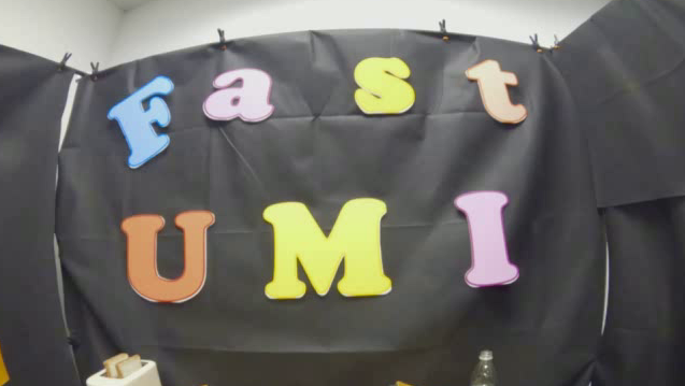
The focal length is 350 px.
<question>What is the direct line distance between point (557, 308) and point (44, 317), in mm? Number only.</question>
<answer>1569</answer>
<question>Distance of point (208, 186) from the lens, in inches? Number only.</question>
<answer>40.2</answer>
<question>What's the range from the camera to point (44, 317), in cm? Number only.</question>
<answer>65.6</answer>
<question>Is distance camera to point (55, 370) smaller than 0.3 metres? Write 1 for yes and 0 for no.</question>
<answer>0</answer>
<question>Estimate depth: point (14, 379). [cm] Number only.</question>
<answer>50.8</answer>
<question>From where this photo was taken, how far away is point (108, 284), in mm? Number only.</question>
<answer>878</answer>
